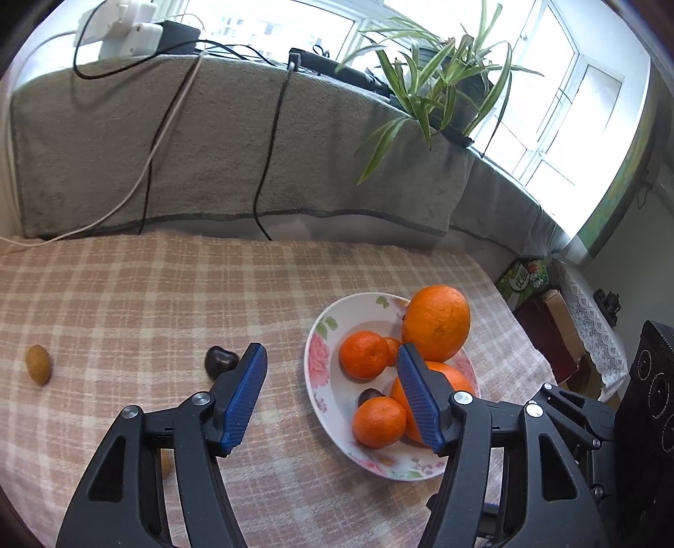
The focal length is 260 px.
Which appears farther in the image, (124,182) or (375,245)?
(375,245)

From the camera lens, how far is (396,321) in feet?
0.849

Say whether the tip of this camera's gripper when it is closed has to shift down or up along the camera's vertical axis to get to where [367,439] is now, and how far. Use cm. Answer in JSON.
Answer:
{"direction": "down", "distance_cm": 6.9}

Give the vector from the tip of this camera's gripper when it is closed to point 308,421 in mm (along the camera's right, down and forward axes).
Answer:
(-18, 74, 48)

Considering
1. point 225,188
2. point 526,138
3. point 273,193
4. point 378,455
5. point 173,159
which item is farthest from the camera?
point 526,138

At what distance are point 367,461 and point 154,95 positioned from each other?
346mm

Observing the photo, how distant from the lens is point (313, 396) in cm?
16.0

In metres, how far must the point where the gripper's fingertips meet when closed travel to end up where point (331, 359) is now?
0.080

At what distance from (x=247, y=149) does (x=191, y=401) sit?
0.813 feet

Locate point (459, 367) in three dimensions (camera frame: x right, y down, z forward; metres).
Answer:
(0.133, 0.091, 0.237)

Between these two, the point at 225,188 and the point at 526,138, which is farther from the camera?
the point at 526,138

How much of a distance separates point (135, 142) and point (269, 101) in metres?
0.143

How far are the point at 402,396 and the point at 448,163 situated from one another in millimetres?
317

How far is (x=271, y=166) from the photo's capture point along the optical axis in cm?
26.2

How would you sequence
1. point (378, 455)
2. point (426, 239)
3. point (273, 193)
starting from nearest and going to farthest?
point (378, 455) → point (273, 193) → point (426, 239)

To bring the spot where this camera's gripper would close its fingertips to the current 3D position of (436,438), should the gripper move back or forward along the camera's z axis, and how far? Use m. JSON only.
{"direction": "back", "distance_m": 0.067}

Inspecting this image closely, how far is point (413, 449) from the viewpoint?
167mm

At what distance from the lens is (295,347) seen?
0.727 ft

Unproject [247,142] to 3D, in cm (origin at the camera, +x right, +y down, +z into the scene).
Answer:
(-8.8, -14.2, 23.1)

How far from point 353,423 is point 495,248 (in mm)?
625

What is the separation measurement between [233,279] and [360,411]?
0.570 feet

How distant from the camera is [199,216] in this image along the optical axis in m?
0.270

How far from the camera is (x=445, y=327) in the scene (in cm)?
18.8

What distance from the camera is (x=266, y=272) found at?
272 mm

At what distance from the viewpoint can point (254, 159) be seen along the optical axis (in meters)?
0.248

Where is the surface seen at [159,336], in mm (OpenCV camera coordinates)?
(-142, 46, 175)

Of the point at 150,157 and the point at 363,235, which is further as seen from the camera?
the point at 363,235
